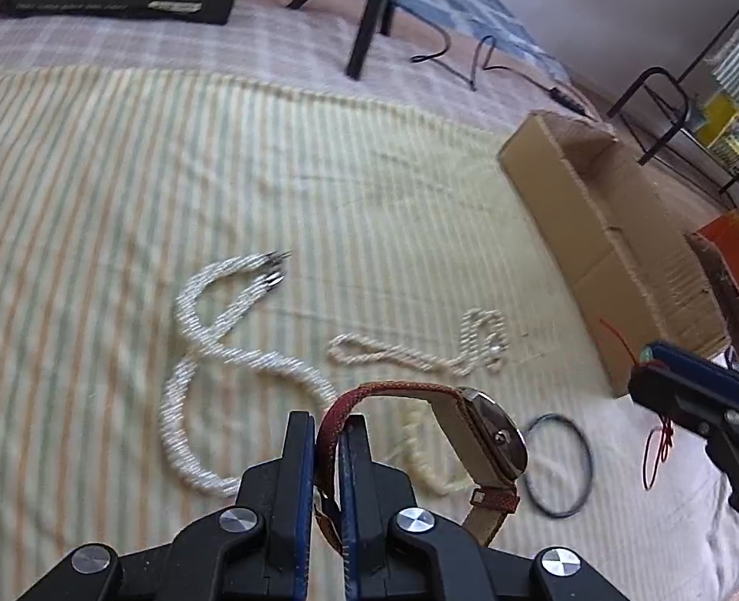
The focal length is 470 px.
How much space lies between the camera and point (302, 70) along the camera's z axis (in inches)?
14.90

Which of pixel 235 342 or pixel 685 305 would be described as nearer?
pixel 235 342

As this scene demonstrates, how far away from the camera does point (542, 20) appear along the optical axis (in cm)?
166.7

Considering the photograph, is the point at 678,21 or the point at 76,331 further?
the point at 678,21

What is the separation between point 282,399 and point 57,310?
0.120m

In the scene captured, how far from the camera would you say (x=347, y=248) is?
289 millimetres

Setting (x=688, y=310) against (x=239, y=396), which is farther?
(x=688, y=310)

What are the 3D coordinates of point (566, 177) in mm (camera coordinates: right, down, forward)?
(163, -100, 356)

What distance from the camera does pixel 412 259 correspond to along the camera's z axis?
0.309 meters

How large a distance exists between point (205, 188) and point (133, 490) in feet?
0.580

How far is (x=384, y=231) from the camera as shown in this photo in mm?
312

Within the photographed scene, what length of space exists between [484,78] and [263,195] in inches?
15.72

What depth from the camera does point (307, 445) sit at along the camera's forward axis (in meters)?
0.103

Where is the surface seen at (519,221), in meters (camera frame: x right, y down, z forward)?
(0.130, -0.068, 0.390)

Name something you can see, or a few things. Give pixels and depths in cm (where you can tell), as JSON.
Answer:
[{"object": "thin beige chain", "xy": [408, 356]}, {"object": "black ring band", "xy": [559, 468]}, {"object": "wristwatch", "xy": [482, 438], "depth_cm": 12.4}, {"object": "white twisted necklace", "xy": [207, 376]}]

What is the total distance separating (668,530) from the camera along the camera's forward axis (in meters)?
0.296

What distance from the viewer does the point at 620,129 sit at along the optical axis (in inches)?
72.22

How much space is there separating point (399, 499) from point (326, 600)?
13.9 centimetres
